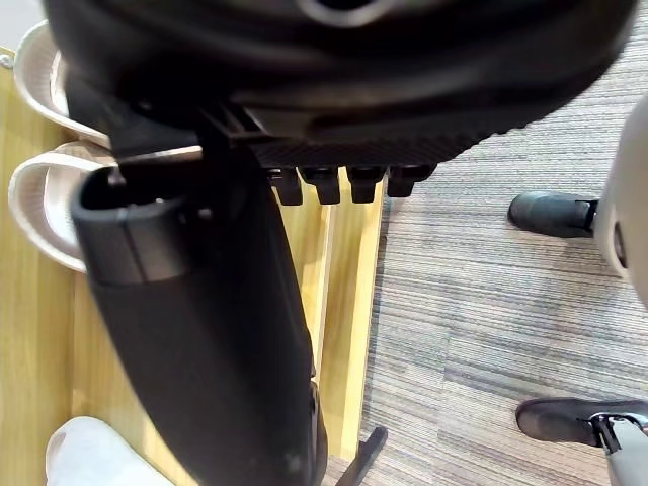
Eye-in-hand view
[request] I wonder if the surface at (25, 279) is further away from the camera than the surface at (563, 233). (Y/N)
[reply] N
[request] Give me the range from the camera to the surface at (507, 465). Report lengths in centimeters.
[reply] 50.9cm
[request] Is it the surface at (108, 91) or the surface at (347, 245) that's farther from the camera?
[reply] the surface at (347, 245)
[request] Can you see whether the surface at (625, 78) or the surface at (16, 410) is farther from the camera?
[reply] the surface at (625, 78)
